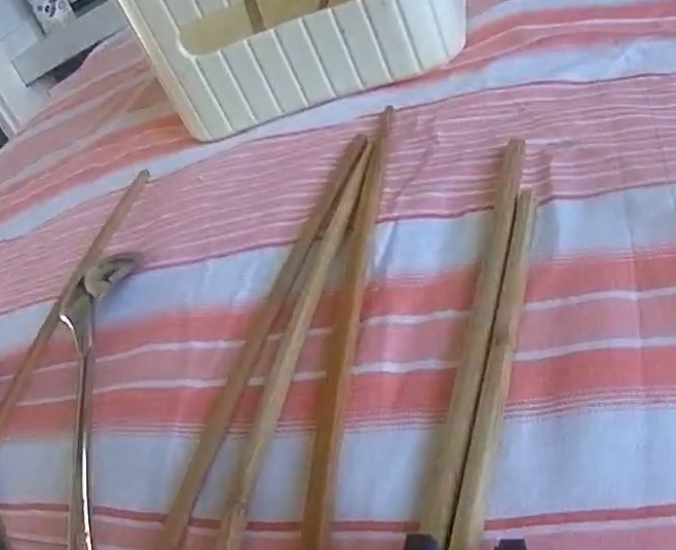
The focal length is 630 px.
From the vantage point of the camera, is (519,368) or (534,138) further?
(534,138)

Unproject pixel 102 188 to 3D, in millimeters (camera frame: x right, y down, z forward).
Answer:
(-144, -56, 364)

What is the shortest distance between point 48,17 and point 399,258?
3.008 ft

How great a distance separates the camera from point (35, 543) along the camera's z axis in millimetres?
178

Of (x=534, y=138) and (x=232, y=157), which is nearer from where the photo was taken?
(x=534, y=138)

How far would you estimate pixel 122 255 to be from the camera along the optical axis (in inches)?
11.20

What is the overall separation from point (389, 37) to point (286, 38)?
50 millimetres

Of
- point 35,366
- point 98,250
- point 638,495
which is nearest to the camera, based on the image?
point 638,495

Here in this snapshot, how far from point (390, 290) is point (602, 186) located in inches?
3.00

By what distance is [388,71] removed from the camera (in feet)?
0.984

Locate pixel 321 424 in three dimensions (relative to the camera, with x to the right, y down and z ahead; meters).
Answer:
(-0.005, 0.039, 0.162)

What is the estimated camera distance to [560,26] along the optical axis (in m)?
0.289

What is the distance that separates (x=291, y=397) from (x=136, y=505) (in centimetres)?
5.7

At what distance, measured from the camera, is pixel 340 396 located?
0.166m

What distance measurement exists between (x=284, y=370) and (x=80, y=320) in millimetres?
122

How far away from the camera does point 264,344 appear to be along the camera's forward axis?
198mm

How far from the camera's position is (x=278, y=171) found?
28.0cm

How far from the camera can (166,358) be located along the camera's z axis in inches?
8.42

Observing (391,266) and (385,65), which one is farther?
(385,65)

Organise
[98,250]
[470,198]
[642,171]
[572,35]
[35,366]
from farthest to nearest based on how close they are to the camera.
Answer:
[98,250] > [572,35] > [35,366] > [470,198] > [642,171]

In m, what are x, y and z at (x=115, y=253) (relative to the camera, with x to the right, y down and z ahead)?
(-0.108, -0.013, 0.293)

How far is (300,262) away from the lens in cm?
22.0

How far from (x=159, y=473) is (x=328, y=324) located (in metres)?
0.068
